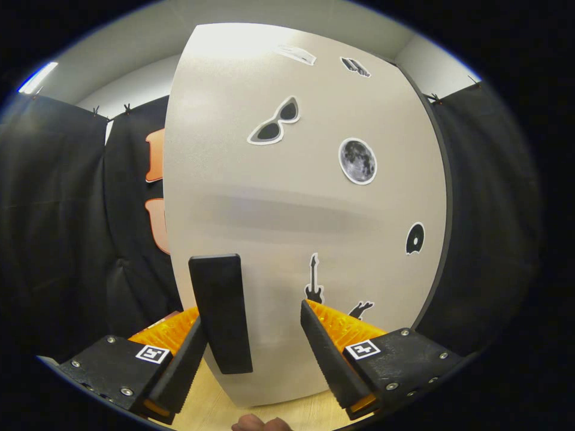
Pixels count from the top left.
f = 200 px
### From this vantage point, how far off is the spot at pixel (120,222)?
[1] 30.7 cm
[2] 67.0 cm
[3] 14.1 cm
[2]

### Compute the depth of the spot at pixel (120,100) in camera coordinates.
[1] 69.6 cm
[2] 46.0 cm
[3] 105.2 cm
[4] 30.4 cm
[1]

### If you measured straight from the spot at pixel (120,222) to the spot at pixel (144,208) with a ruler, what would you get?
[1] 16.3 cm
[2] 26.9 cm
[1]

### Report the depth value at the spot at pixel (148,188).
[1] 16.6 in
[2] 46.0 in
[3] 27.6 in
[3]

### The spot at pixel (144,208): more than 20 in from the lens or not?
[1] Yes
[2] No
[1]

